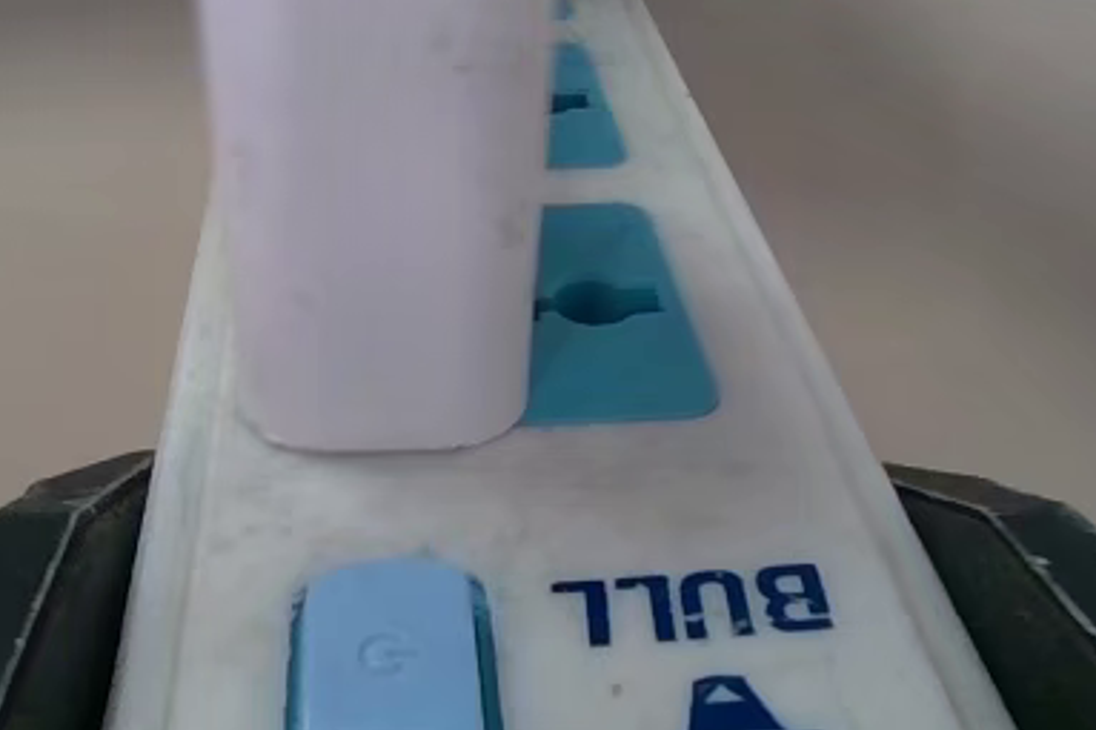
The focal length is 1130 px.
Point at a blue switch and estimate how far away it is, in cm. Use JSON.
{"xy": [387, 702], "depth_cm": 6.6}
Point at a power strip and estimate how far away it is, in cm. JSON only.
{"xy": [705, 588], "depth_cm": 7.5}
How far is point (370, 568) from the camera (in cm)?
7.3
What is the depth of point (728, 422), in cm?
8.6
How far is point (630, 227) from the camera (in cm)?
10.6
